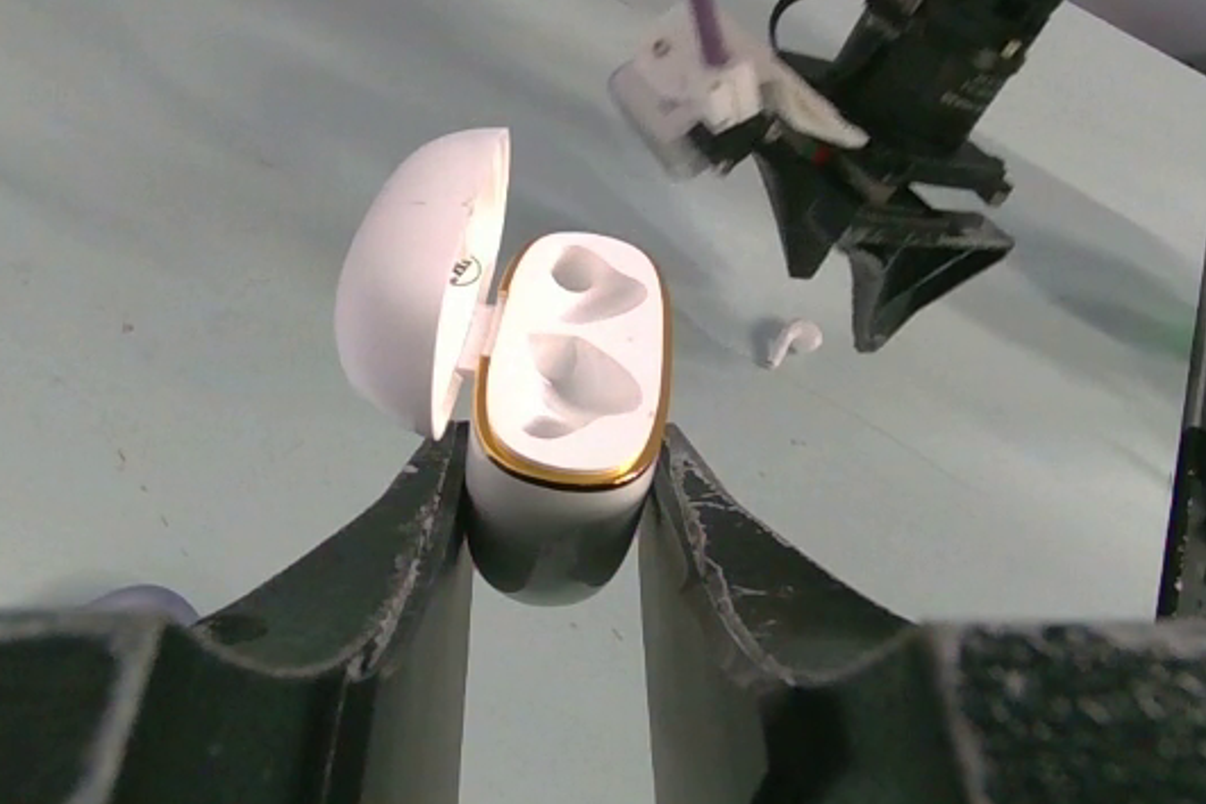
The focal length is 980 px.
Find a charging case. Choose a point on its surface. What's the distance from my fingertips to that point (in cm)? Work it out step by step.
Where the fingertips would meet: pixel (566, 446), depth ≈ 14.9 cm
Charging case: pixel (559, 344), depth ≈ 12.2 cm
Forward = object depth - fingertip depth = 12.2 - 14.9 = -2.7 cm
Right of the fingertips ≈ -0.1 cm
Down from the fingertips ≈ -1.6 cm
Straight-line distance = sqrt(forward^2 + right^2 + down^2) = sqrt((-2.7)^2 + (-0.1)^2 + (-1.6)^2) = 3.1 cm
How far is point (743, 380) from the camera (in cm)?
46.1
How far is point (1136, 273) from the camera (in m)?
0.569
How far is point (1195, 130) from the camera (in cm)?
65.8
